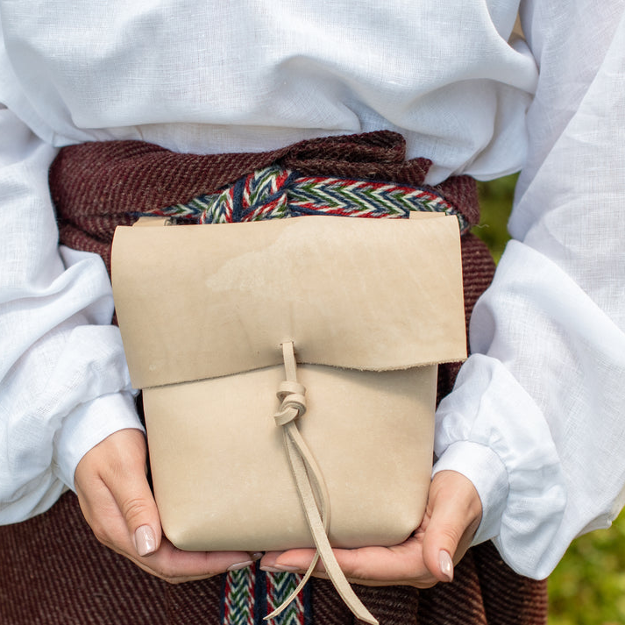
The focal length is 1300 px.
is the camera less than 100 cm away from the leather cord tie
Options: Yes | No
Yes
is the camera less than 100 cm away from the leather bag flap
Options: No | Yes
Yes
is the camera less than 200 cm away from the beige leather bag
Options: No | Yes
Yes
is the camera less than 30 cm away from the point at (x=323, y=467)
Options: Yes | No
No
